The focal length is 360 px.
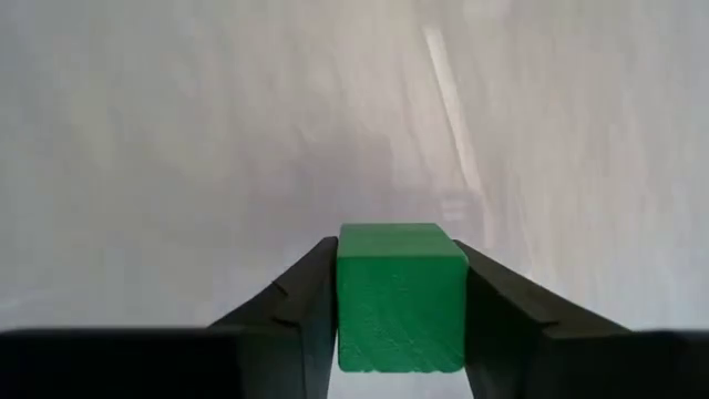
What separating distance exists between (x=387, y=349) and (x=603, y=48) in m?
0.152

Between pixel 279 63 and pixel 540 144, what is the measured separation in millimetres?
115

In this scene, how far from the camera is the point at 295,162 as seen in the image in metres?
0.153

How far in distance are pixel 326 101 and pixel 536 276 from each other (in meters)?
0.118

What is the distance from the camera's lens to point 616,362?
0.140 ft

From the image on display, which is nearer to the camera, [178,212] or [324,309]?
[324,309]

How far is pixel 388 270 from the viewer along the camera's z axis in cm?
8.0

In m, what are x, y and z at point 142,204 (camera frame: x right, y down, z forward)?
(-0.091, 0.002, 0.156)

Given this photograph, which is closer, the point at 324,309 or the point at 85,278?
the point at 324,309

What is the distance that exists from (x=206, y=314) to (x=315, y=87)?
0.110 meters

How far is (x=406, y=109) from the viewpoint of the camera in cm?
15.1

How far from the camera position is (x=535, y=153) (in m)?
0.151

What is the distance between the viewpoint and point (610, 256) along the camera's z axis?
0.507 feet

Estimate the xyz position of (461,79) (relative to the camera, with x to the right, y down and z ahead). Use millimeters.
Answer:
(46, -50, 149)

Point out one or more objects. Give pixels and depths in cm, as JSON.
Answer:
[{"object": "green block", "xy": [400, 294], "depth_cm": 8.1}]

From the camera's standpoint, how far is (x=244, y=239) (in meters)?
0.156

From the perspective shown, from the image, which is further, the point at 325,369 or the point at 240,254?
the point at 240,254

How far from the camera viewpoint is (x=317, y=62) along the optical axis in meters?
0.149
